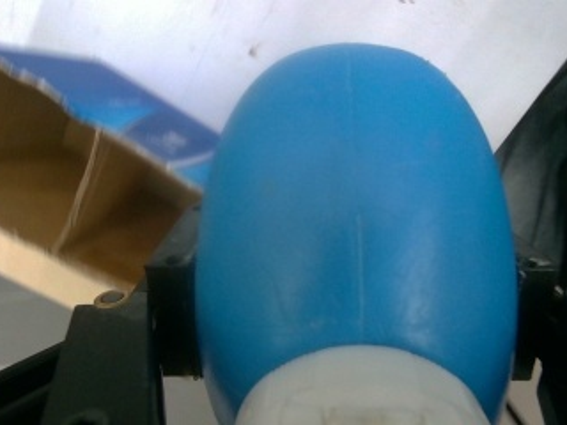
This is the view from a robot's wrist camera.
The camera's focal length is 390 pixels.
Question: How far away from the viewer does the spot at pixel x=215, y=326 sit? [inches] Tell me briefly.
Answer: It's about 2.8in away.

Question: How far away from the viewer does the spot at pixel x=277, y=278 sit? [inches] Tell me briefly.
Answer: It's about 2.6in away.

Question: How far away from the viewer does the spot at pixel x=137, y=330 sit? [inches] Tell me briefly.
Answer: It's about 2.6in away.

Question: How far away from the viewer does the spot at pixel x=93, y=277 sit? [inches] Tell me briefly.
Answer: It's about 10.6in away.

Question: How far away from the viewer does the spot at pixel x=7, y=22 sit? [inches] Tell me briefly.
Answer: It's about 14.8in away.

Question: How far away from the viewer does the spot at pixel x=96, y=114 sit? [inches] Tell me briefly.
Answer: It's about 9.7in away.

